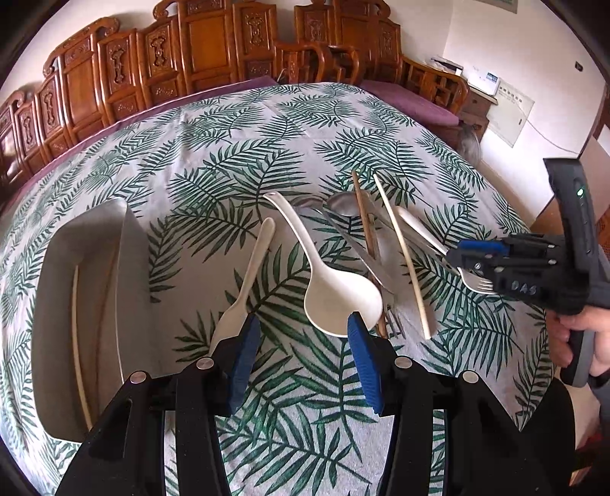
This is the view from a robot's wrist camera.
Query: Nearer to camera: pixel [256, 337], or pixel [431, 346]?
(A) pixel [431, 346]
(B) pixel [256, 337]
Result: B
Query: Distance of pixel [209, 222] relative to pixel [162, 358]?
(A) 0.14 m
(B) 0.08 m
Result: A
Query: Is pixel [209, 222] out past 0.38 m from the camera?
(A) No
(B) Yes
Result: A
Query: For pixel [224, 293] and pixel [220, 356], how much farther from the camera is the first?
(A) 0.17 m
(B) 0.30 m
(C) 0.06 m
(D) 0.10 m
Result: D
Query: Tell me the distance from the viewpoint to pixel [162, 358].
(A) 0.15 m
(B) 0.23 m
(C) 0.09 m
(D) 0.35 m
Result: A
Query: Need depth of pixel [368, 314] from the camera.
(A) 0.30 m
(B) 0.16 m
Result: B
